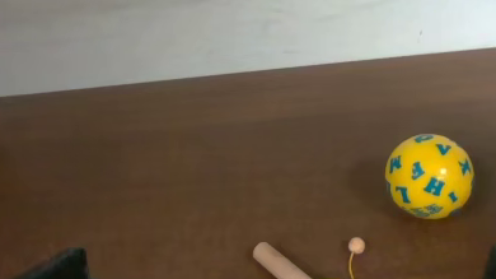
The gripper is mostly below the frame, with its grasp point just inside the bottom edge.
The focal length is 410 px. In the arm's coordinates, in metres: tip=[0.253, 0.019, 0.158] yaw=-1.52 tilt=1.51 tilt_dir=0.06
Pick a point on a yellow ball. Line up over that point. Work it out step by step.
Yellow ball: pixel (427, 172)
Going straight down, the gripper lands: below the picture
Error right in the picture: about 0.088 m
Error up in the picture: about 0.187 m
Picture right, in the arm's axes = (cos(yaw), sin(yaw)) = (cos(-1.52), sin(-1.52)) = (0.051, -0.999)
Picture up, in the arm's axes = (-sin(yaw), cos(yaw)) = (0.999, 0.051)
Move = error right * picture right + error up * picture up = 0.088 * (0.051, -0.999) + 0.187 * (0.999, 0.051) = (0.191, -0.078) m
Goal = tip + move = (0.253, 0.019) + (0.191, -0.078) = (0.444, -0.059) m
Length of the move = sqrt(0.191^2 + (-0.078)^2) = 0.206 m
Lined up before the move (within 0.02 m)? 0.206 >= 0.02, so no
